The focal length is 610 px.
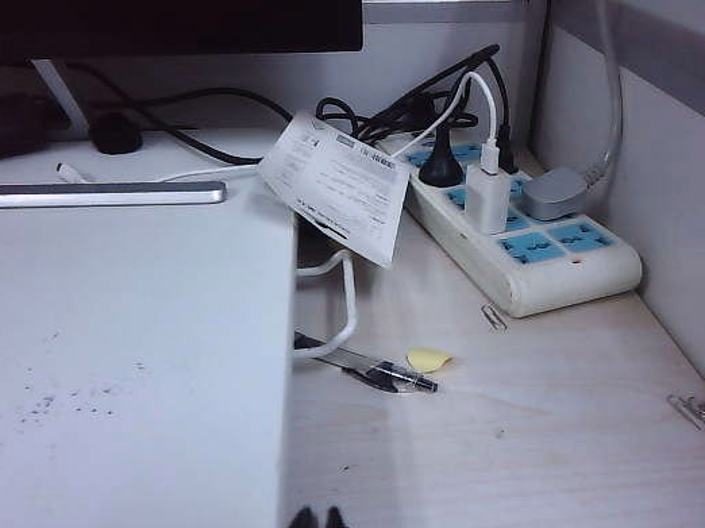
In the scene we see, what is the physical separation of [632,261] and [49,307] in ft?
1.138

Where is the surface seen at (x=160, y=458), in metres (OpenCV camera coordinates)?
(-0.071, 0.072, 0.228)

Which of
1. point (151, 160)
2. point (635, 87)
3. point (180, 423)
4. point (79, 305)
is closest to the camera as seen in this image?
point (180, 423)

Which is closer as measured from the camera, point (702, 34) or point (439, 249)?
point (702, 34)

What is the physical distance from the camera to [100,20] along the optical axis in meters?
0.415

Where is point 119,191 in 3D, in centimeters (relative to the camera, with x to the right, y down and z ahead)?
(-15.6, -4.9, 42.3)

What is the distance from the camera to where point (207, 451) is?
230mm

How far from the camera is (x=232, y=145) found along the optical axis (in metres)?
0.515

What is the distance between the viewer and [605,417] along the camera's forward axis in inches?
12.71

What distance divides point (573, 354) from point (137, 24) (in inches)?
13.85

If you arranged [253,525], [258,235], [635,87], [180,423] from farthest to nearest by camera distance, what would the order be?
[635,87] > [258,235] > [180,423] > [253,525]

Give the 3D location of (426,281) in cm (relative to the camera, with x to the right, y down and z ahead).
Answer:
(5.3, 1.3, 44.1)

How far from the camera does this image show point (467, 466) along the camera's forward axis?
0.298 metres

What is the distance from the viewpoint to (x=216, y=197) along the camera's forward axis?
41.9 centimetres

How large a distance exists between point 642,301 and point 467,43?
12.58 inches

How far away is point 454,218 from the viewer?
17.68 inches

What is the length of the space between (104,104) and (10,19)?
0.483 feet

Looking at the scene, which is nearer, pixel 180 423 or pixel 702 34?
pixel 180 423

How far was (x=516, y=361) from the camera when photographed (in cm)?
36.4

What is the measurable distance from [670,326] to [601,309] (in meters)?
0.043

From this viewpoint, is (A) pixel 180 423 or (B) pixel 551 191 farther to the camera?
(B) pixel 551 191

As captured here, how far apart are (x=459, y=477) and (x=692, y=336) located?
17.5 cm

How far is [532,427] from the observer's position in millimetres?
319
